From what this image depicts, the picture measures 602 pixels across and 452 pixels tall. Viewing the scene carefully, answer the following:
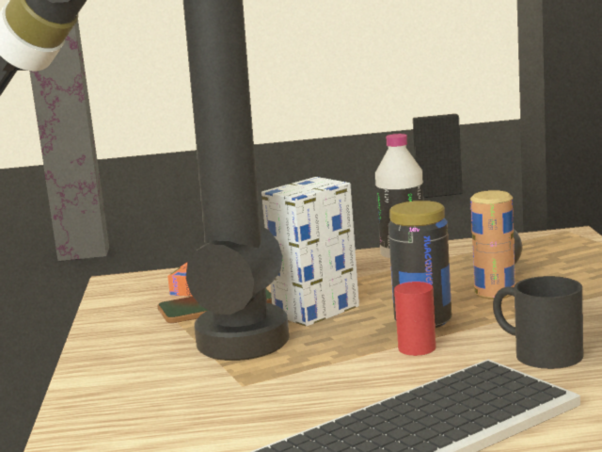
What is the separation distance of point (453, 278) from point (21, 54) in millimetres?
648

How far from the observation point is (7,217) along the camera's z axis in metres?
4.797

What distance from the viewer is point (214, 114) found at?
3.918 ft

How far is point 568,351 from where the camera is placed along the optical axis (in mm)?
1155

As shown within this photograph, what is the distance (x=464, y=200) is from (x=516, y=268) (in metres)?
2.951

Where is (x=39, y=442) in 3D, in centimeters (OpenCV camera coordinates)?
(-26.7, 22.1, 108.9)

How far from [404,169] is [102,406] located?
0.605 meters

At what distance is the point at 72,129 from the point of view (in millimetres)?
3906

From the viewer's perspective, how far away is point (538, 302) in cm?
114.2

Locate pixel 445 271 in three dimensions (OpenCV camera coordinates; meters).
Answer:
(0.174, 0.055, 1.286)

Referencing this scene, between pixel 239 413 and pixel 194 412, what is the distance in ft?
0.163

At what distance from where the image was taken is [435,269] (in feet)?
4.182

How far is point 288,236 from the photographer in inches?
52.17

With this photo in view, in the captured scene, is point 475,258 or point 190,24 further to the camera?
point 475,258

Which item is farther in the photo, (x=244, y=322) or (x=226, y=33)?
(x=244, y=322)

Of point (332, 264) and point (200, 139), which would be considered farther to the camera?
point (332, 264)

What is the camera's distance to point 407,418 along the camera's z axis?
103.3cm
